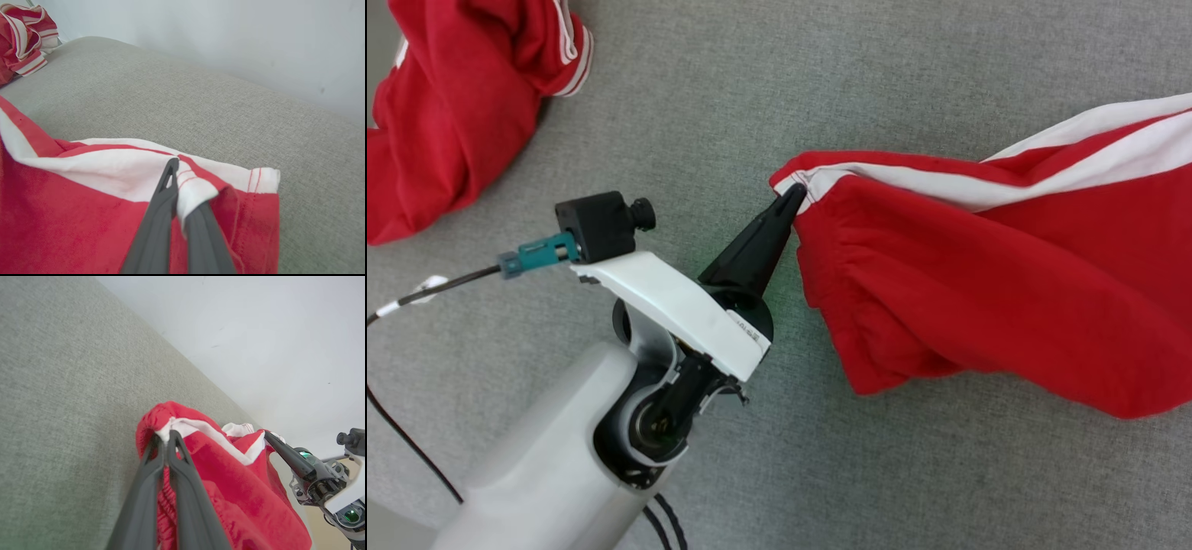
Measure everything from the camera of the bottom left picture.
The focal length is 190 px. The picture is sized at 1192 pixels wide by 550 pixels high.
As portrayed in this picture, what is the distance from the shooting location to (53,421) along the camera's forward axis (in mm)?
106

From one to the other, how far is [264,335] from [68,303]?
418mm

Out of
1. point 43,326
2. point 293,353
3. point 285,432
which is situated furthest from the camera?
point 285,432

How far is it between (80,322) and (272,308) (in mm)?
383

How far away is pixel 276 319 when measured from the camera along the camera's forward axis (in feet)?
1.359

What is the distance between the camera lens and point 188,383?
0.284m

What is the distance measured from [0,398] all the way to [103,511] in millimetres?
87

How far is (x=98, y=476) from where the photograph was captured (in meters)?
0.115

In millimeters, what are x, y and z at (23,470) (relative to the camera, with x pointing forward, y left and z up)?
(85, 81, -29)

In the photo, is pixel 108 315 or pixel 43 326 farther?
pixel 108 315

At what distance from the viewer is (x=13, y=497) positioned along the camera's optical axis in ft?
0.257

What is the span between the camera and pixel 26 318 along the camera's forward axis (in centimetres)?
12.0

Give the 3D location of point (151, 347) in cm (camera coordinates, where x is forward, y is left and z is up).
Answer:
(24.6, 4.2, 8.8)

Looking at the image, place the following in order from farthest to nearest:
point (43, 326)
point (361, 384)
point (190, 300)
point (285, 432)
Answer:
1. point (285, 432)
2. point (361, 384)
3. point (190, 300)
4. point (43, 326)

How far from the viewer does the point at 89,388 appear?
0.450ft

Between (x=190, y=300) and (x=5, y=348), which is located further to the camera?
(x=190, y=300)

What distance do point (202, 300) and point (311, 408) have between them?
2.004 feet

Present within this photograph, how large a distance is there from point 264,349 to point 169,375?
1.104 feet

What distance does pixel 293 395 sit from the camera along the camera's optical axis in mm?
656

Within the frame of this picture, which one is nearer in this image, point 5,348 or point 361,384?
point 5,348

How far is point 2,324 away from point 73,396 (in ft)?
0.216

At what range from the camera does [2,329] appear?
103mm

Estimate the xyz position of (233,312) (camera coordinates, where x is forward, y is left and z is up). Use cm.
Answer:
(39.1, -10.5, 20.7)
